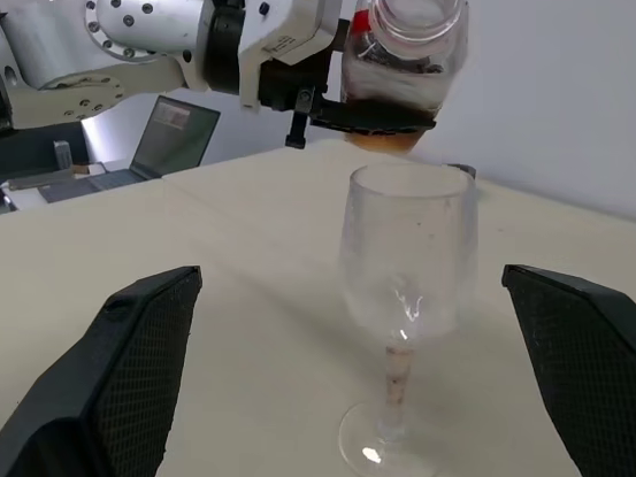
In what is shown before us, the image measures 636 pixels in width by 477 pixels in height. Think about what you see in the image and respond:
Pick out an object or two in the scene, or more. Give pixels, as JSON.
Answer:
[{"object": "little amber drink", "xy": [391, 141]}]

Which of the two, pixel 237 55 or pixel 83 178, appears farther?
pixel 83 178

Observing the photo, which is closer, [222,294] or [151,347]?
[151,347]

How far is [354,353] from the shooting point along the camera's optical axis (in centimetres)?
36.2

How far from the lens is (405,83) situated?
239mm

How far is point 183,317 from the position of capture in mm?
91

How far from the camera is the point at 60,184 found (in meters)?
1.026

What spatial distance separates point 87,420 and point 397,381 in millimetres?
240

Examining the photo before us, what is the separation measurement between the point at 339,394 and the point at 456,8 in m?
0.252

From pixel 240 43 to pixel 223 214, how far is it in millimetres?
404

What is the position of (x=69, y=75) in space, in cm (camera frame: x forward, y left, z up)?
(24.8, 13.9, 9.2)

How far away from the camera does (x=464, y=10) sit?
0.217 m

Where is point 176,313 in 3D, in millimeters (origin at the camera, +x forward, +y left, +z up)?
(87, 27, -15)

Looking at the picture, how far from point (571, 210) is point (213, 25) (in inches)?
21.08

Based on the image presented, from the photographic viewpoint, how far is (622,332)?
69 mm

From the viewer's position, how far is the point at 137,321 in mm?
71

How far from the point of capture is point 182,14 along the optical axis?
252 mm

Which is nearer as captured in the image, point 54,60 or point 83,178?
point 54,60
